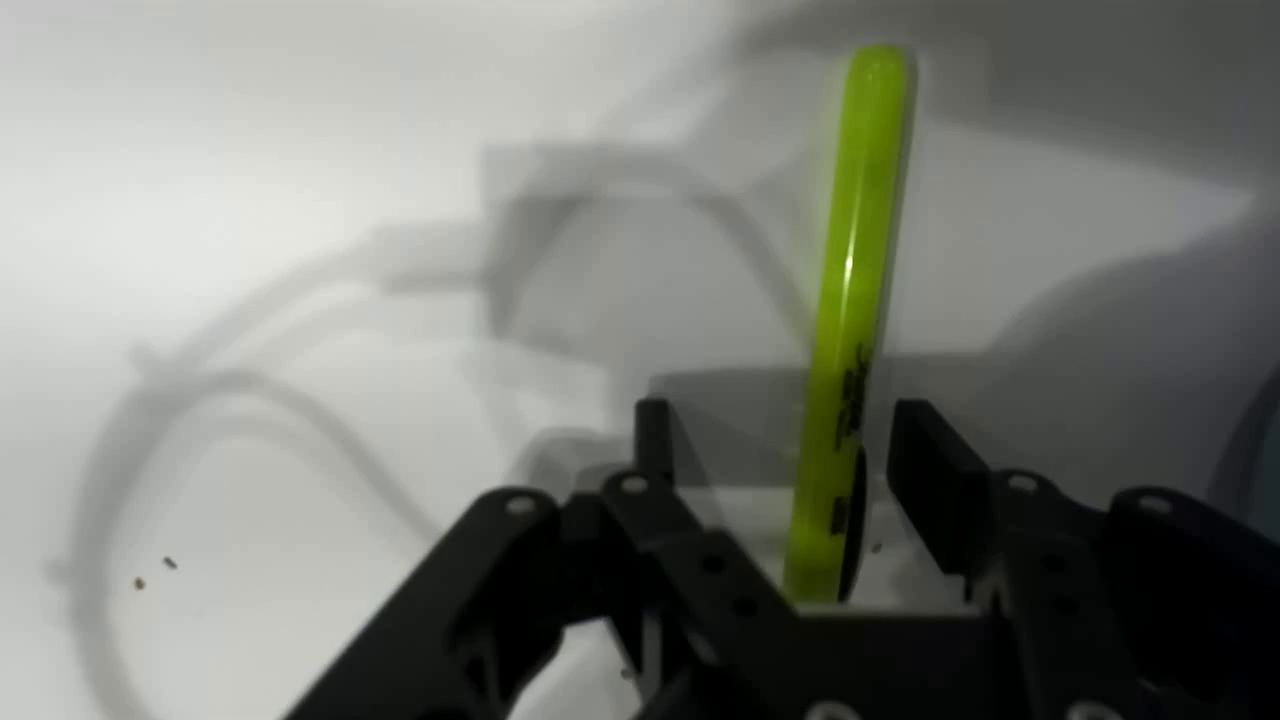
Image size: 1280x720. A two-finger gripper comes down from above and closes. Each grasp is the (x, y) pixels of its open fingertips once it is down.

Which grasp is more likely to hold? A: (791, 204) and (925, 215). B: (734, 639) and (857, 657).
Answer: A

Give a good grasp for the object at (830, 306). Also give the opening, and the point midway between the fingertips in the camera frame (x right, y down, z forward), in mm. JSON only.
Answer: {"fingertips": [[723, 407], [941, 399]], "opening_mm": 47, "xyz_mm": [41, 9, 160]}

